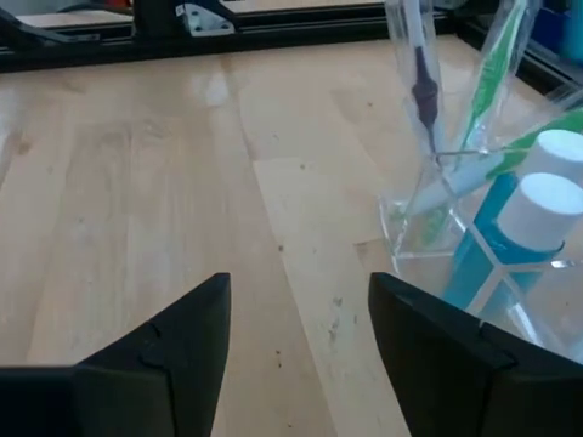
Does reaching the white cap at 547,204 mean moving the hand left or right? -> Right
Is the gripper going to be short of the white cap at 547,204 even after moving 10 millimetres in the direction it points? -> Yes
